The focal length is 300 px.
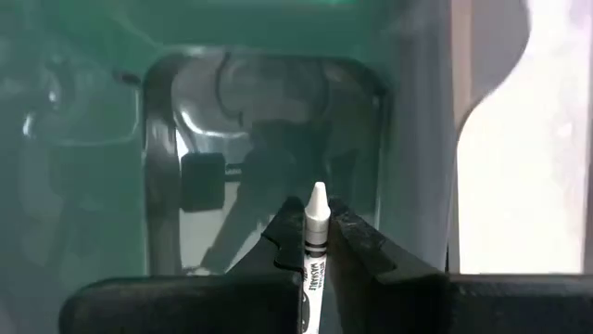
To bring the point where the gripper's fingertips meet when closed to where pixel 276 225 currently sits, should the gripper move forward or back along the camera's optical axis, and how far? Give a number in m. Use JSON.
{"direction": "back", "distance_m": 0.026}

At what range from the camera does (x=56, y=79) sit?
0.477 feet

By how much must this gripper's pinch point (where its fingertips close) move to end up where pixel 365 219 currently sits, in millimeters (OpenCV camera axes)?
(29, 12, 57)

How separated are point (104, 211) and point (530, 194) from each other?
0.777ft

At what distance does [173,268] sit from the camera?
0.529 feet

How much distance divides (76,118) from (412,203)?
174 millimetres

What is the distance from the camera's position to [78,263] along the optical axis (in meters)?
0.157

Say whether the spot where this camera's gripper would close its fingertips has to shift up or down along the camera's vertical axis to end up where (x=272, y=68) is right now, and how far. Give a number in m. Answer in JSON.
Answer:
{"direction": "up", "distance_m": 0.067}

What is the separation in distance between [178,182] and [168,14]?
0.083 metres

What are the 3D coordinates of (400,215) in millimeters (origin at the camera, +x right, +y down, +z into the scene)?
(55, 27, 156)

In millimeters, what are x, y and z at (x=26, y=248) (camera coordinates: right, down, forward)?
(-139, 43, 154)

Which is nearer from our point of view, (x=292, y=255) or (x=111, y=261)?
(x=292, y=255)

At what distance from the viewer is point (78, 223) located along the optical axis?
15.5 cm

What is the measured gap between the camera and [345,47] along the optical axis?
0.155 metres

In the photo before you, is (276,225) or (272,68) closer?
(276,225)

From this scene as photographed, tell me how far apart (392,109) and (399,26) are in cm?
4.3

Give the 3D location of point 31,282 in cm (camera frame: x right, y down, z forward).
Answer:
(-13.8, 6.2, 15.6)

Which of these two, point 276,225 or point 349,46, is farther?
point 349,46

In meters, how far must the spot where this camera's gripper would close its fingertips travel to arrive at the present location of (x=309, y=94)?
0.072

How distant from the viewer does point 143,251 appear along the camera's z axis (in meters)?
0.159

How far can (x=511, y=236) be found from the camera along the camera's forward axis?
0.573ft

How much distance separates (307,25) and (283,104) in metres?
0.041

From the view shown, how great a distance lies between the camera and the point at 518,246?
0.176 meters

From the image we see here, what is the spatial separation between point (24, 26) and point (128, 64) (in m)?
0.049

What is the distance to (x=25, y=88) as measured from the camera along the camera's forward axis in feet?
0.474
